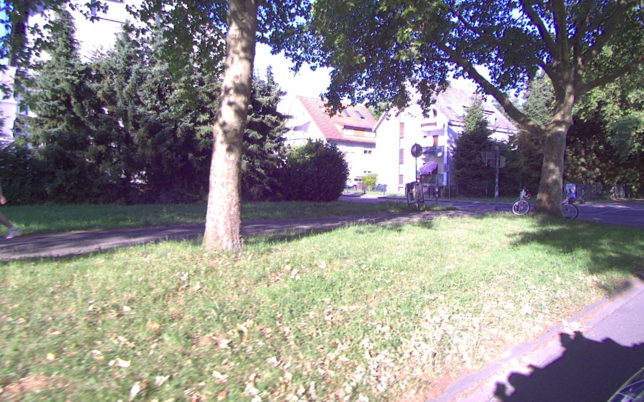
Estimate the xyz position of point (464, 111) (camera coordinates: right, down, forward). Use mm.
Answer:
(13249, -8078, 41219)

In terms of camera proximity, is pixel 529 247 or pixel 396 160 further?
pixel 396 160

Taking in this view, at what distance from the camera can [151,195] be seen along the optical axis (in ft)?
67.8

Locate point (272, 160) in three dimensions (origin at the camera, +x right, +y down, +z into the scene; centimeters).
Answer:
(-291, -225, 2462)

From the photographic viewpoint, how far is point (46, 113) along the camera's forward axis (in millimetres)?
18723

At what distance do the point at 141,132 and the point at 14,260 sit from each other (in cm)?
1540

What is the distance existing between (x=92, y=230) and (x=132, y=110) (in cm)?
1168

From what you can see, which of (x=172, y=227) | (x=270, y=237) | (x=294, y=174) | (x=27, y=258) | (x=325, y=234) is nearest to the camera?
(x=27, y=258)

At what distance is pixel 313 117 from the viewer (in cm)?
5890

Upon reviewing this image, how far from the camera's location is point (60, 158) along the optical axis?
18.3 meters

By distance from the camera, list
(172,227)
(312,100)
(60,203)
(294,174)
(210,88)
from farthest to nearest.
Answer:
(312,100) > (294,174) > (210,88) > (60,203) > (172,227)

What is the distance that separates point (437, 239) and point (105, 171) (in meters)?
16.0

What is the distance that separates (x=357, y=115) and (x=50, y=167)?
52717 mm

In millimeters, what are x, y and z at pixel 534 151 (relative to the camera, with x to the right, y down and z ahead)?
(21227, -4828, 45042)

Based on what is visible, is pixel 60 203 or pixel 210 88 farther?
pixel 210 88

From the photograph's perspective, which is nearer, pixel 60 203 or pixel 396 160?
pixel 60 203

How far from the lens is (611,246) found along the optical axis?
9148mm

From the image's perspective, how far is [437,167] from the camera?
4439cm

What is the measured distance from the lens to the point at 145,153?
20.3 meters

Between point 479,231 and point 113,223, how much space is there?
889cm

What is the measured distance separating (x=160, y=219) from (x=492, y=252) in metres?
7.82

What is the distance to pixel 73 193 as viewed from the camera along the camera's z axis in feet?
61.2

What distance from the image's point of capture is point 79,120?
63.5ft
